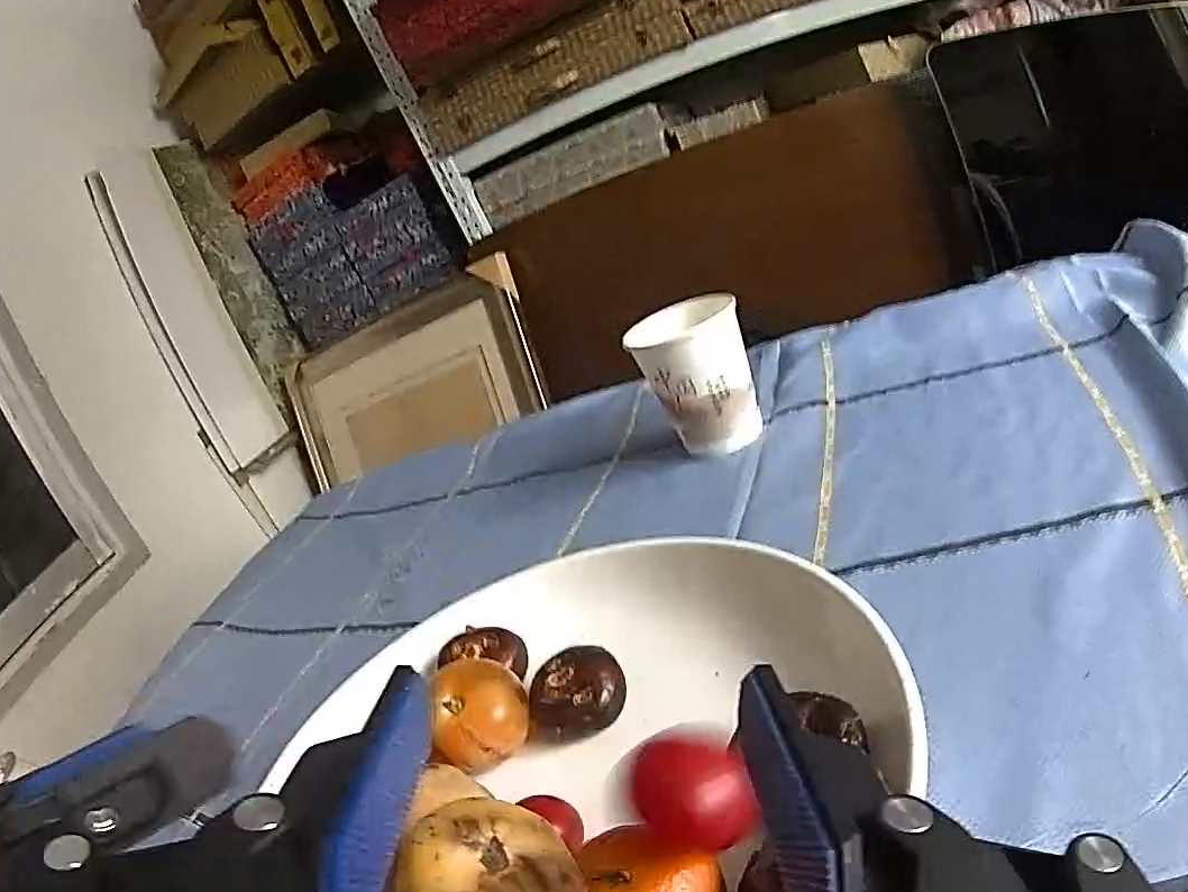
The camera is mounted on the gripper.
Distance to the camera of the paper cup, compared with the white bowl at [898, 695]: farther.
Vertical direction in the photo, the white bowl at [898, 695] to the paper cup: up.
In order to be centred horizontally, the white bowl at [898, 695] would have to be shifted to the left.
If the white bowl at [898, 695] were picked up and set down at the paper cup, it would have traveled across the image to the left.
